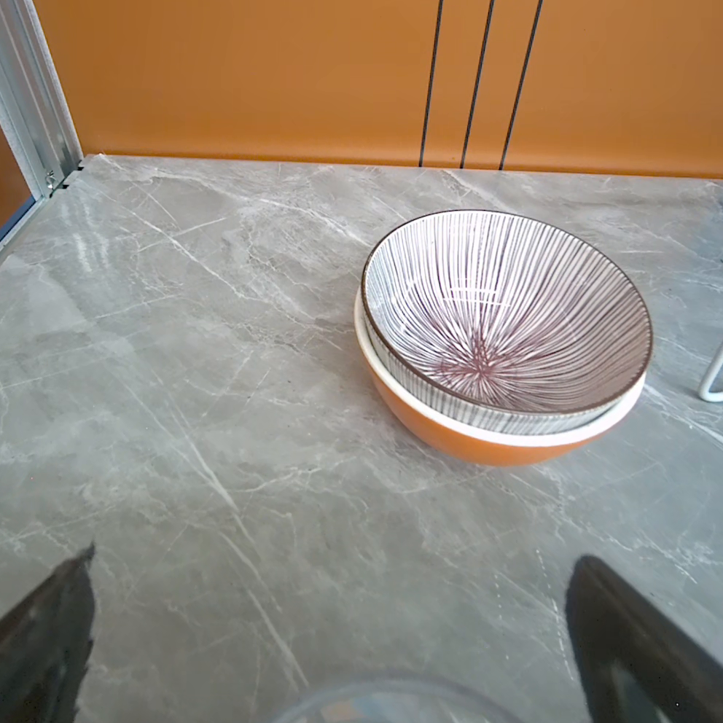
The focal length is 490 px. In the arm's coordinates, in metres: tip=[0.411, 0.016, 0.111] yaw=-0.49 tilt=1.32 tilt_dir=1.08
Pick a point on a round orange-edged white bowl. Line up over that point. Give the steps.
Round orange-edged white bowl: at (474, 444)
Spot straight below the gripper: (325, 720)
Error right in the picture ~ 0.053 m
Error up in the picture ~ 0.064 m
Picture right, in the arm's axes = (cos(yaw), sin(yaw)) = (cos(-0.49), sin(-0.49)) = (0.882, -0.471)
Picture up, in the arm's axes = (-sin(yaw), cos(yaw)) = (0.471, 0.882)
Move = error right * picture right + error up * picture up = 0.053 * (0.882, -0.471) + 0.064 * (0.471, 0.882) = (0.077, 0.031) m
Goal = tip + move = (0.411, 0.016) + (0.077, 0.031) = (0.488, 0.047) m
Length of the move = sqrt(0.077**2 + 0.031**2) = 0.083 m
Lined up before the move (within 0.02 m)? 0.083 >= 0.02, so no
